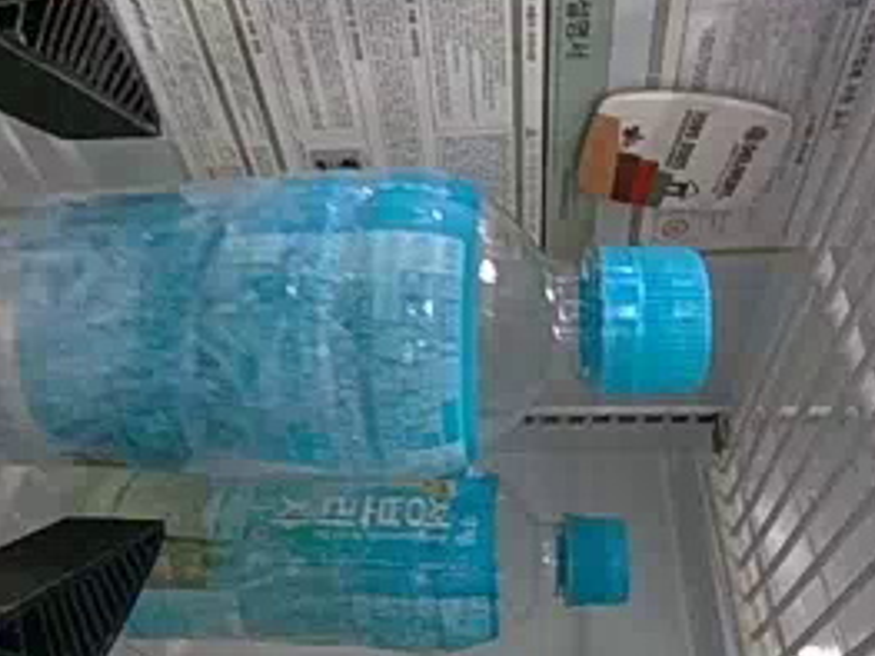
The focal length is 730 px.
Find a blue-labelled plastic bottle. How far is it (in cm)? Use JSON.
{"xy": [324, 324], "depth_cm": 12.6}
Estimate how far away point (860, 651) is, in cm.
22.2
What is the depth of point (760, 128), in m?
0.25
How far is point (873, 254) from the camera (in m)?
0.23
